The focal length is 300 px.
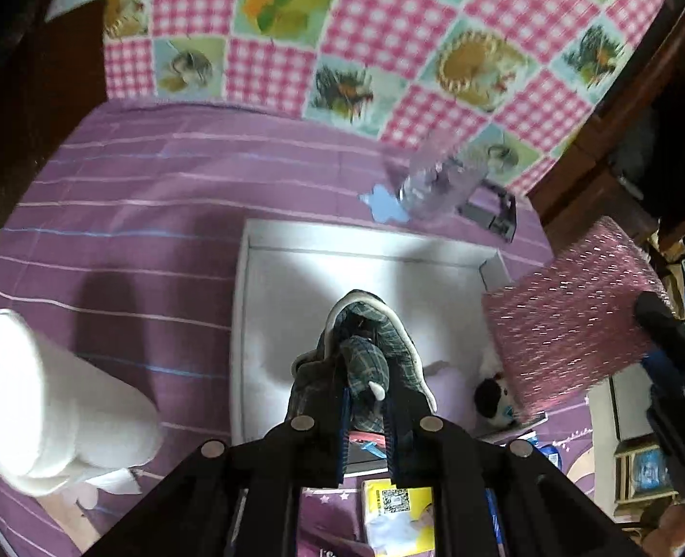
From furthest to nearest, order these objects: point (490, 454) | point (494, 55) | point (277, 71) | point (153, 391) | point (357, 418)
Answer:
point (277, 71), point (494, 55), point (153, 391), point (357, 418), point (490, 454)

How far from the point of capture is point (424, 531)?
0.150m

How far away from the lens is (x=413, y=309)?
0.273 meters

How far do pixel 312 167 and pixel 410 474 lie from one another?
34.2cm

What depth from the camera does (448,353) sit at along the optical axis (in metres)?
0.258

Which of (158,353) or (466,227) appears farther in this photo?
(466,227)

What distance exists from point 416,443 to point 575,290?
11.4 centimetres

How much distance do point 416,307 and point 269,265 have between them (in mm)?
142

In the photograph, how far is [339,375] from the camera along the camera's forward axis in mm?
95

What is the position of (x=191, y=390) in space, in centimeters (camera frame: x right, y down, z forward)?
(-11.7, 8.3, 19.1)

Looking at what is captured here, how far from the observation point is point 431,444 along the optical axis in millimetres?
67

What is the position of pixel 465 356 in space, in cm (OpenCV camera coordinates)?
(11.8, 7.5, 26.0)

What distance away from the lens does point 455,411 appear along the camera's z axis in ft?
0.684

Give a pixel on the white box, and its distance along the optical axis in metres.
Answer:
(281, 275), 0.256 metres

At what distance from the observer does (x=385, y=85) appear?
32.3cm

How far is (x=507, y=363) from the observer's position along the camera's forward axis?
0.413 ft

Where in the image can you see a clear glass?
(440, 184)

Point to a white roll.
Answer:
(36, 400)

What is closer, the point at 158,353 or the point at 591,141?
the point at 158,353

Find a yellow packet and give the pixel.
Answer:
(397, 511)

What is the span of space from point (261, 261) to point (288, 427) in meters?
0.200
